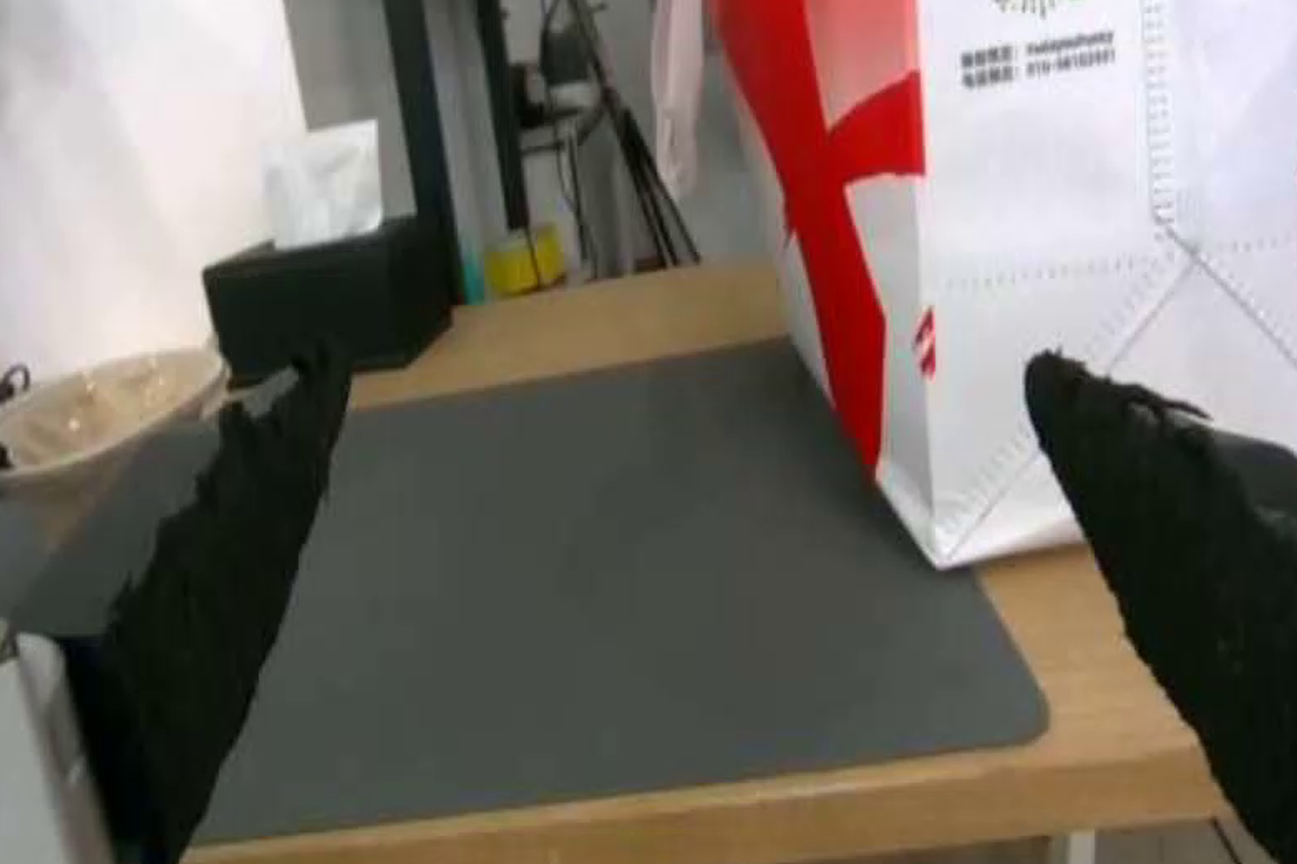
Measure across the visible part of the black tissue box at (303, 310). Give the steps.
Actual size ≈ 23.0 cm
Opposite edges: (214, 328), (449, 282)
Size in the image = sqrt((449 - 214)^2 + (328 - 282)^2) = 239 px
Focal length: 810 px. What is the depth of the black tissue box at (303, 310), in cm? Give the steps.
Depth = focal length * actual size / size in the image = 810 * 23.0 / 239 = 77.9 cm
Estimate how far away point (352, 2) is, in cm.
105.0
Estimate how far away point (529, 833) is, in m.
0.297
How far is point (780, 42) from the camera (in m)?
0.371
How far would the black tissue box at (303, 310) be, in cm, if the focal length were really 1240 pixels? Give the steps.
Depth = focal length * actual size / size in the image = 1240 * 23.0 / 239 = 119.3 cm
